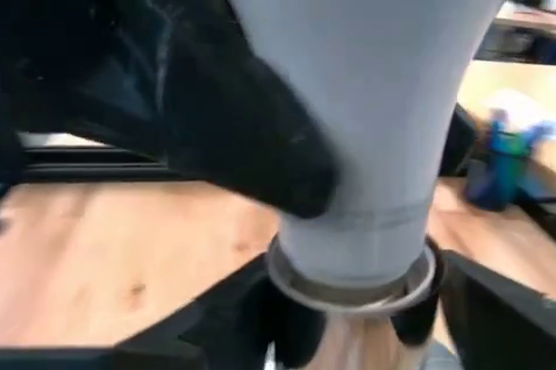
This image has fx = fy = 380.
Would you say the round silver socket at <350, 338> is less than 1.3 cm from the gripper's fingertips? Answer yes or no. no
